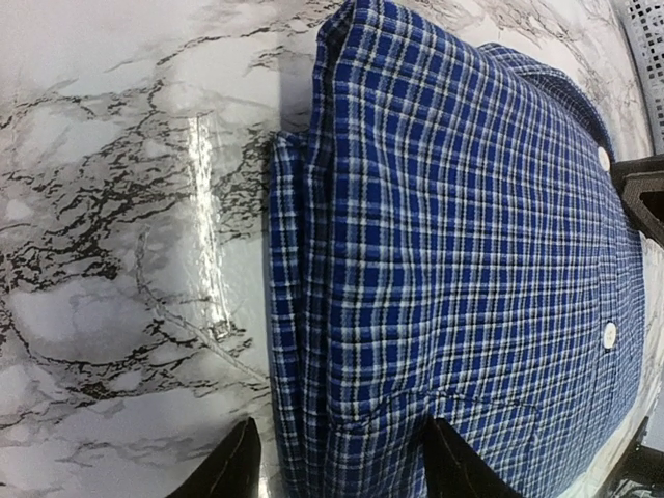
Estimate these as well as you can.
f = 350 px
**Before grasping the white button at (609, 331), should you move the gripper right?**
Yes.

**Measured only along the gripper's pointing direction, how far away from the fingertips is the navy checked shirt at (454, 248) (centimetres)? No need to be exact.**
~3 cm.

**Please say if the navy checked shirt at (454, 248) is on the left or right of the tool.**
Right.

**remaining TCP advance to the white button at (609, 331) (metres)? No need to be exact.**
~0.05 m.

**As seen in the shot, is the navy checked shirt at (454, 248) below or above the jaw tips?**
Above.

